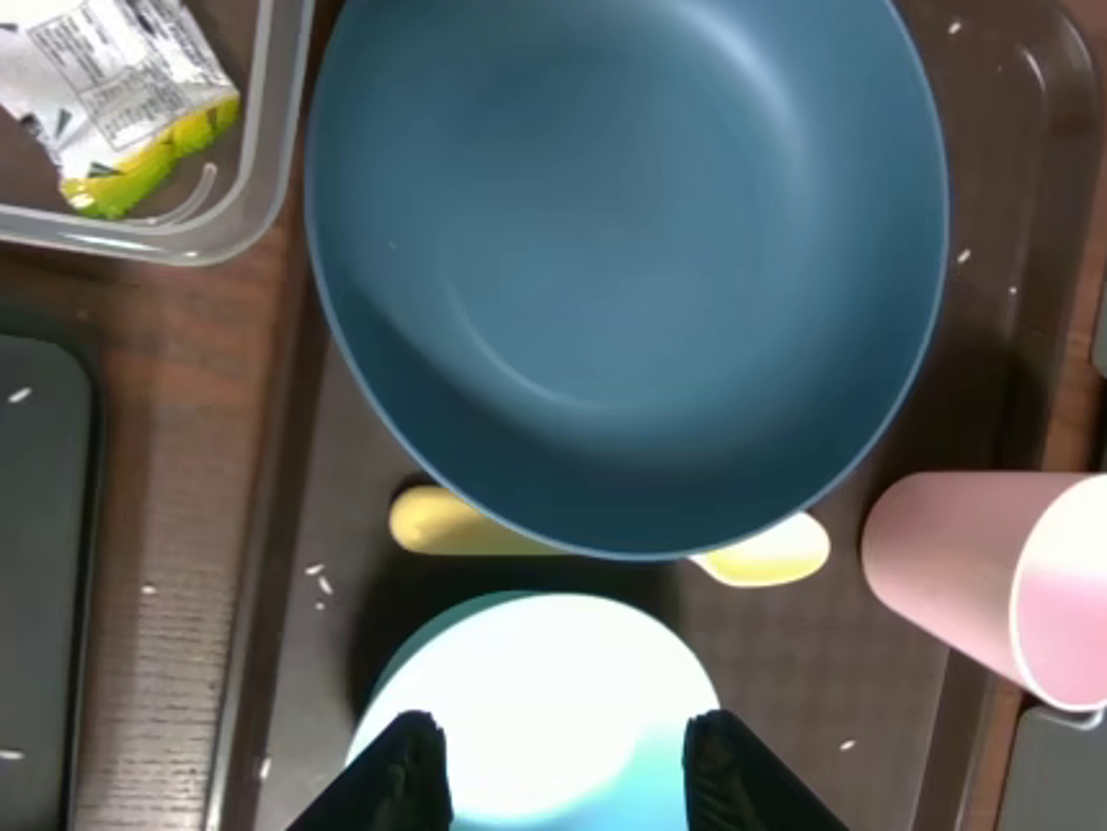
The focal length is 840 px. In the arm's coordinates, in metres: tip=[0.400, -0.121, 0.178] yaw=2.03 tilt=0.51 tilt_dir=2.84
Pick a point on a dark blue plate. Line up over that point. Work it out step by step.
Dark blue plate: at (630, 171)
Going straight down, the gripper lands at: (346, 511)
Gap right in the image ≈ 0.095 m
Gap up in the image ≈ 0.113 m
Image right, in the arm's axes = (cos(yaw), sin(yaw)) = (cos(2.03), sin(2.03)) = (-0.443, 0.896)
Image up, in the arm's axes = (-sin(yaw), cos(yaw)) = (-0.896, -0.443)
Move = gap right × image right + gap up × image up = 0.095 × (-0.443, 0.896) + 0.113 × (-0.896, -0.443) = (-0.143, 0.035) m
New position = tip + move = (0.400, -0.121) + (-0.143, 0.035) = (0.257, -0.086) m
Distance to move = √((-0.143)² + 0.035²) = 0.147 m
Lined up already (within 0.02 m)? 0.147 ≥ 0.02, so no
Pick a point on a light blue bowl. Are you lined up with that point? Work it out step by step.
Light blue bowl: at (561, 687)
Going straight down, the gripper lands at: (346, 511)
Gap right in the image ≈ 0.070 m
Gap up in the image ≈ -0.062 m
Image right, in the arm's axes = (cos(yaw), sin(yaw)) = (cos(2.03), sin(2.03)) = (-0.443, 0.896)
Image up, in the arm's axes = (-sin(yaw), cos(yaw)) = (-0.896, -0.443)
Move = gap right × image right + gap up × image up = 0.070 × (-0.443, 0.896) + (-0.062) × (-0.896, -0.443) = (0.025, 0.090) m
New position = tip + move = (0.400, -0.121) + (0.025, 0.090) = (0.425, -0.031) m
Distance to move = √(0.025² + 0.090²) = 0.093 m
Lined up (within 0.02 m)? 0.093 ≥ 0.02, so no
